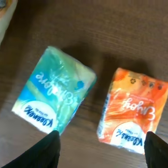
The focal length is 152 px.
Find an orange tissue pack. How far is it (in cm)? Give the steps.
Location: (133, 109)
Opposite edges: (121, 147), (143, 74)
Size in pixels = sqrt((143 - 121)^2 + (147 - 74)^2) = 76 px
True size: about 7.1 cm
Distance from the camera = focal length * true size / size in pixels = 152 * 7.1 / 76 = 14.2 cm
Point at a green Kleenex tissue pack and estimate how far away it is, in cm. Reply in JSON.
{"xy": [54, 100], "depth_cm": 14.2}
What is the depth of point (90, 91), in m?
0.169
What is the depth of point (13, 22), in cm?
16.8
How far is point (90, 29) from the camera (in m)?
0.167
